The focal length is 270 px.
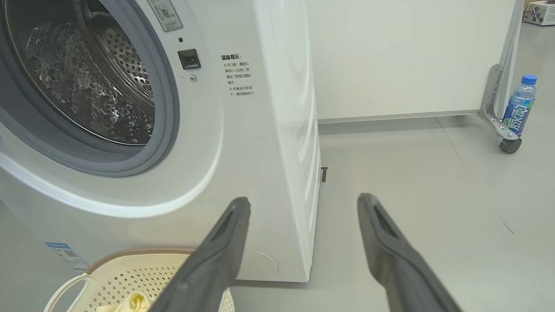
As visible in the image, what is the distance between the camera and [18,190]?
1.695ft

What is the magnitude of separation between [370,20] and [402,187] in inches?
20.13

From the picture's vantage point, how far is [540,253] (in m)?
0.495

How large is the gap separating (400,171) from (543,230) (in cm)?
36.1

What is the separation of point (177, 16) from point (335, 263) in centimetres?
52.6

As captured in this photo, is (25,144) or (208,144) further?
(25,144)

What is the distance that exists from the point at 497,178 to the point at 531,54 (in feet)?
4.412

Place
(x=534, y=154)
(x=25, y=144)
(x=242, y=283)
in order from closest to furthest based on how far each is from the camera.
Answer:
(x=25, y=144)
(x=242, y=283)
(x=534, y=154)

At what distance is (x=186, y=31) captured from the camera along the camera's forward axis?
31.2 cm

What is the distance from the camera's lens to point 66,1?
589 mm

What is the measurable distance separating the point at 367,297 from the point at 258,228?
0.860 feet

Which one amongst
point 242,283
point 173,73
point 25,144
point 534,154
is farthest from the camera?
point 534,154

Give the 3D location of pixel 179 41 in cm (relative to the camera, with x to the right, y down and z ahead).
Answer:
(-10.9, -12.8, 32.1)

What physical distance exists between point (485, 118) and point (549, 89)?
54.2 centimetres

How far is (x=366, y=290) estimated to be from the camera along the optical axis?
0.514 metres

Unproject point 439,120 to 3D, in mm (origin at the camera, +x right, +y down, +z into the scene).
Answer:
(622, -137, 1000)

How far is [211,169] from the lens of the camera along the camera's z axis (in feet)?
1.350

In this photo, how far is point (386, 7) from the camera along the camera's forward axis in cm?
78.9

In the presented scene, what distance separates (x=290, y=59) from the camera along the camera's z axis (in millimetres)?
405

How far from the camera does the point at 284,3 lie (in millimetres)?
367

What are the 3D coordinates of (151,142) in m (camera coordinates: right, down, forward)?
(-0.179, -0.018, 0.410)

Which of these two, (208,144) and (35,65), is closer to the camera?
(208,144)

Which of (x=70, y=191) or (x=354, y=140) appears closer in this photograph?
(x=70, y=191)
